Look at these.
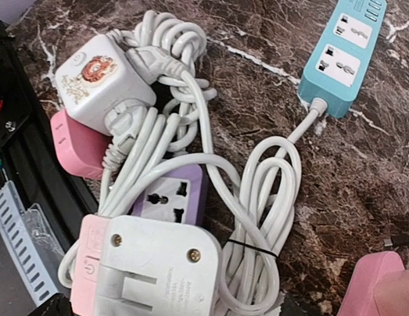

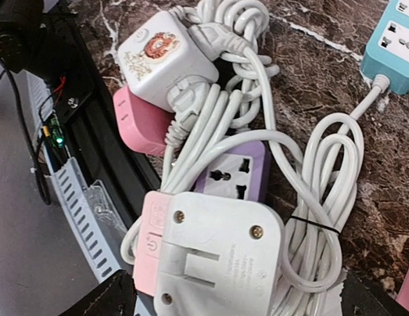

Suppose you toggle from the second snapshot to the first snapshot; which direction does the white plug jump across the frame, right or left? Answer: left
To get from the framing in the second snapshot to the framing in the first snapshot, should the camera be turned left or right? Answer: right
